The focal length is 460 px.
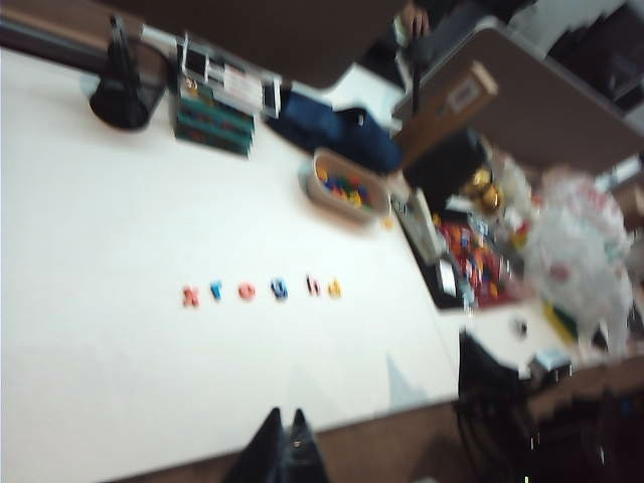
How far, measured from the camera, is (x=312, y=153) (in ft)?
3.01

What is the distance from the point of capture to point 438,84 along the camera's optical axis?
3.557 ft

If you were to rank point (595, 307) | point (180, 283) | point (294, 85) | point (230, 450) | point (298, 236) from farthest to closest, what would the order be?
point (595, 307) → point (294, 85) → point (298, 236) → point (180, 283) → point (230, 450)

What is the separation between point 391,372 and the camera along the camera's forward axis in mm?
745

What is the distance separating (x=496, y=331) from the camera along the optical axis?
1.00m

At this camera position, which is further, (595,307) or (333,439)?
(333,439)

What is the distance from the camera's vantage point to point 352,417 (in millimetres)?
651

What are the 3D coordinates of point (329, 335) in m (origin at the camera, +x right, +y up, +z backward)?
(-0.002, -0.143, -0.704)

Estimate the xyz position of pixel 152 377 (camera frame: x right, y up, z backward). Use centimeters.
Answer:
(-19.9, -15.1, -51.3)

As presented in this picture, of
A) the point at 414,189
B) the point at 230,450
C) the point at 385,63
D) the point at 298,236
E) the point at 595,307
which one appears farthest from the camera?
the point at 385,63

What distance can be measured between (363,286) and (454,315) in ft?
0.80

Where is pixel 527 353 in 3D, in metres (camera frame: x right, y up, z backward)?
(0.445, -0.250, -1.036)

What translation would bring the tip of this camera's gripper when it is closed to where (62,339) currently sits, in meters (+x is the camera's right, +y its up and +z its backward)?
(-0.270, -0.063, -0.384)

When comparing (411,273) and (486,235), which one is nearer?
(411,273)

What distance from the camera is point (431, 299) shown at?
918 millimetres

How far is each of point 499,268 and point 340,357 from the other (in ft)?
2.05

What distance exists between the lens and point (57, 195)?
555 millimetres

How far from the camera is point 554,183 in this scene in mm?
1557

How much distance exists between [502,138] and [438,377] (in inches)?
34.26

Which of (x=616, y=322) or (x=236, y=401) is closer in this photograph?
(x=236, y=401)

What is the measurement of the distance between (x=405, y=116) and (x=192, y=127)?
1.905 feet

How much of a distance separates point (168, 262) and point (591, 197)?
1.44m

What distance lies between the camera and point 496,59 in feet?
3.54

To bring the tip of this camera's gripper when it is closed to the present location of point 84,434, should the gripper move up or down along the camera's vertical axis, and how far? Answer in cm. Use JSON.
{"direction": "down", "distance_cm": 14.9}

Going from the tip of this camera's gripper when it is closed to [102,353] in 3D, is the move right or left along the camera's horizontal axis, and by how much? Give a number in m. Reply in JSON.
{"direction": "left", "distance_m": 0.237}

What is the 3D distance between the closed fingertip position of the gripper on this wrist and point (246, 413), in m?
0.50

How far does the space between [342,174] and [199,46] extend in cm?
34.3
